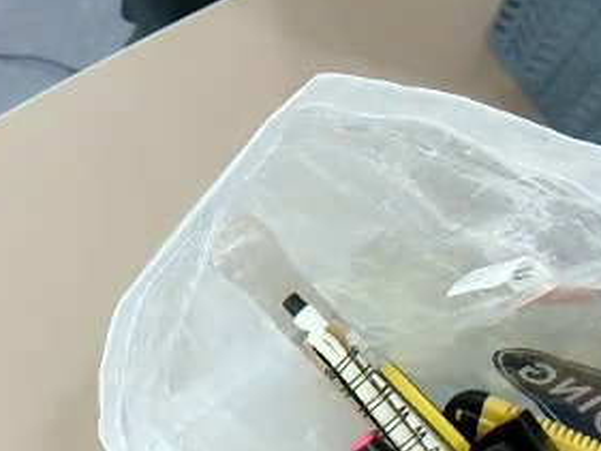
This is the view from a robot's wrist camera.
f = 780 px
Question: From the camera's viewpoint, is the surface at 5,54 closer in than the surface at 71,84?
a: Yes b: No
Answer: b

Question: Which one is deeper in the image, the surface at 353,5 or the surface at 31,338?
a: the surface at 31,338 b: the surface at 353,5
Answer: b

Question: Depth check: which is nearer the camera, the surface at 45,58 or the surface at 13,216?
a: the surface at 13,216 b: the surface at 45,58
Answer: a

Question: How far does the surface at 45,58 sit from the surface at 31,338?
a: 325.9 centimetres b: 119.0 centimetres c: 71.9 centimetres d: 196.9 centimetres
Answer: b

Question: Range to the surface at 437,7?
a: 32.9 centimetres b: 47.3 centimetres
Answer: b

Question: Measure the straight-line distance from the surface at 13,216 to the surface at 5,54.
a: 117.2 centimetres b: 59.3 centimetres c: 15.2 centimetres d: 30.0 centimetres
Answer: a

Question: The surface at 353,5 and the surface at 71,84: distance?
a: 12.5 centimetres b: 17.5 centimetres
Answer: b

